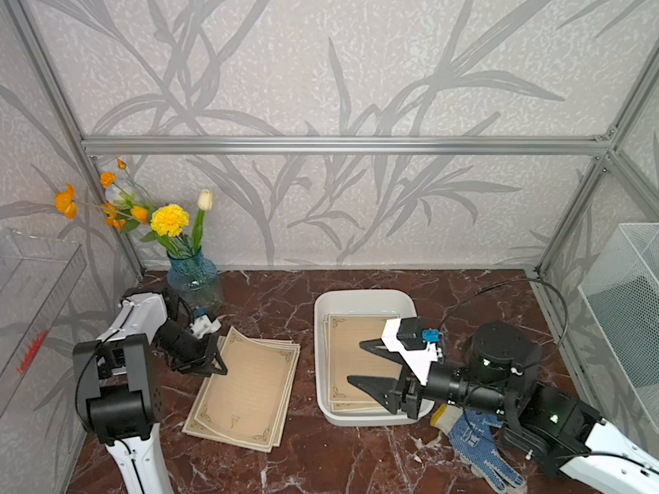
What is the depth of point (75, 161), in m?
0.964
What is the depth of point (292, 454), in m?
0.894
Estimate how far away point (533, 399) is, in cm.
51.1
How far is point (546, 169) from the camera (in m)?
1.036
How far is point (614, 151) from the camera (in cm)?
95.4
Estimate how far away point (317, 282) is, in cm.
121.3
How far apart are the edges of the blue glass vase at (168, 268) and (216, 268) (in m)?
0.113
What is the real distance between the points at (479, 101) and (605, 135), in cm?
30.5
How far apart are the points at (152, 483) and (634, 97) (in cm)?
114.9
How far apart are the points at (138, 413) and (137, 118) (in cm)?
68.8
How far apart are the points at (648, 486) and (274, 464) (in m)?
0.638
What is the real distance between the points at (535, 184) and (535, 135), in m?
0.141
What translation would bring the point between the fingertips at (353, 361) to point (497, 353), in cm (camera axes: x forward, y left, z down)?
-13.6, -14.8, -2.8
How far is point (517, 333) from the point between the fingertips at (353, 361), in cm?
22.0
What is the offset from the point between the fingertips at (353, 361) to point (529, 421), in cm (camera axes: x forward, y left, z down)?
-12.0, -19.1, 5.1
